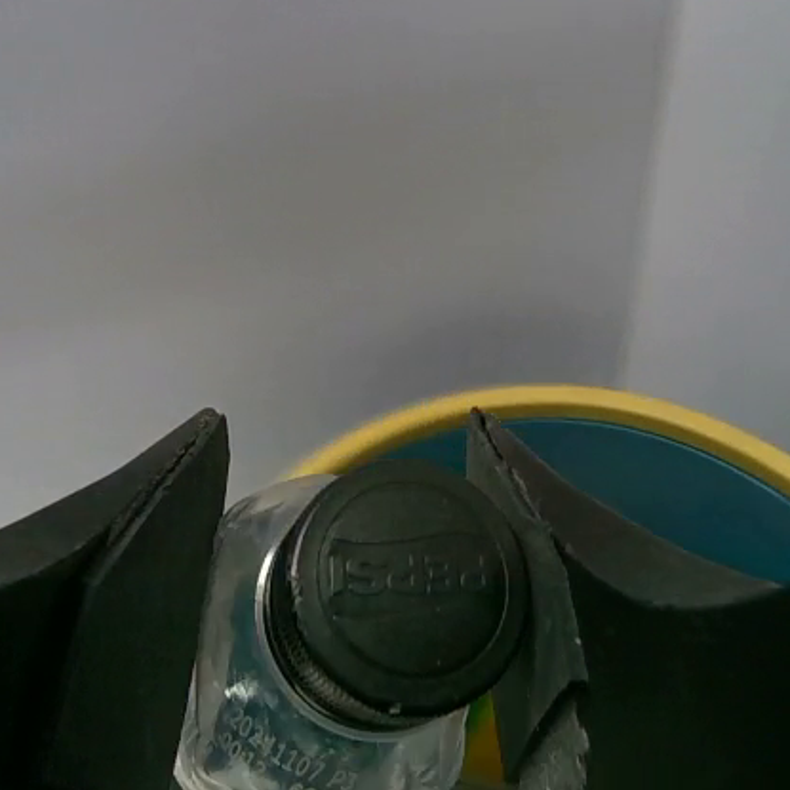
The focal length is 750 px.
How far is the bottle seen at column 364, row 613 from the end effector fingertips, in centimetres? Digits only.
6.0
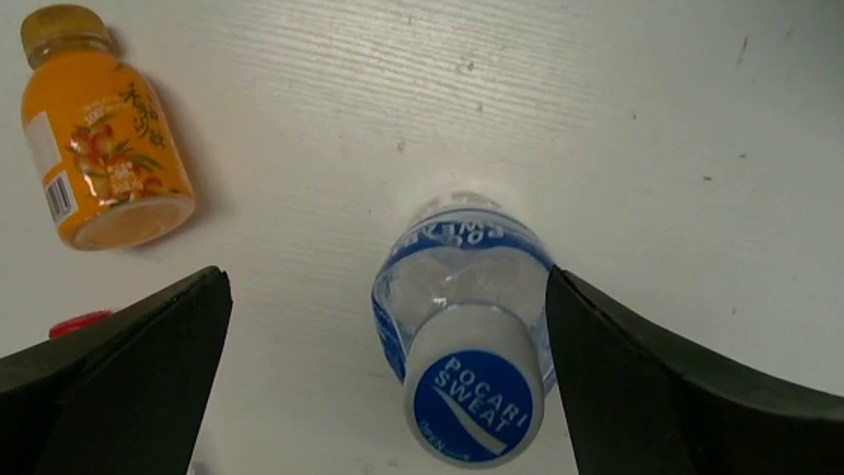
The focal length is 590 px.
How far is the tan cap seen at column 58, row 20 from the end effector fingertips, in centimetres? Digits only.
23.8
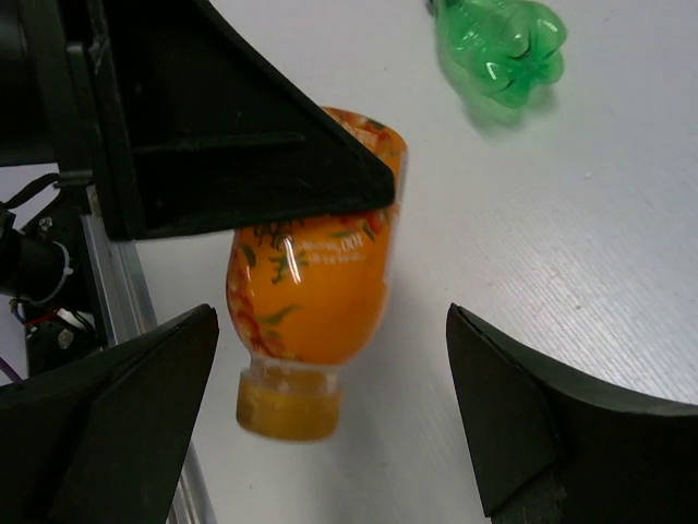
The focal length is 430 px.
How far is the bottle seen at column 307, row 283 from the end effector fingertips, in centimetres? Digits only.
1.8
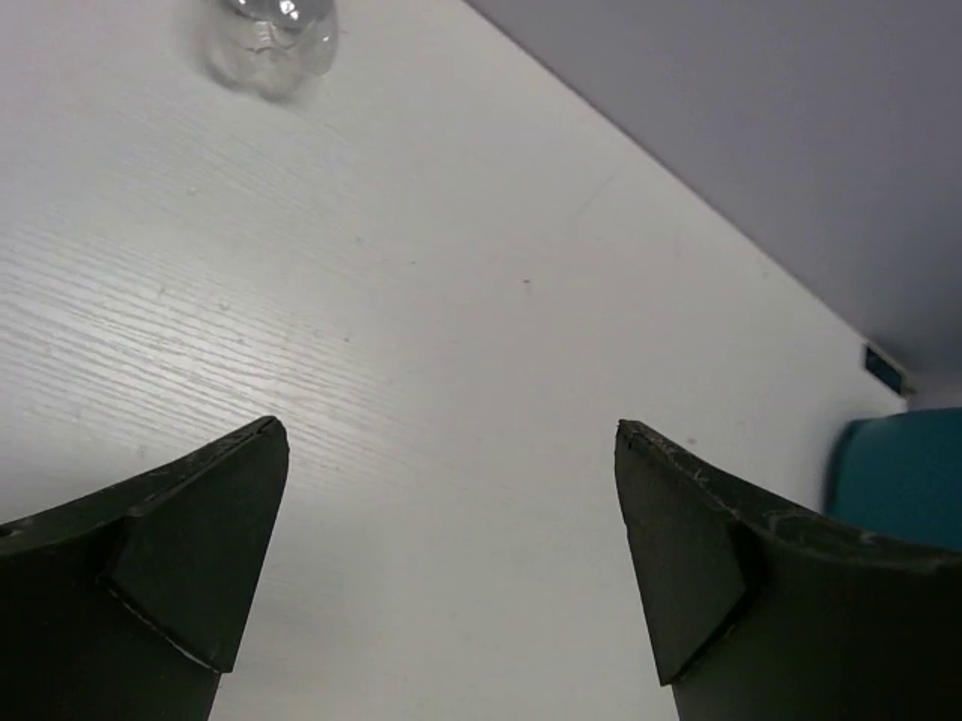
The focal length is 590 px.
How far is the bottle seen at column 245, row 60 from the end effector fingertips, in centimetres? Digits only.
28.1
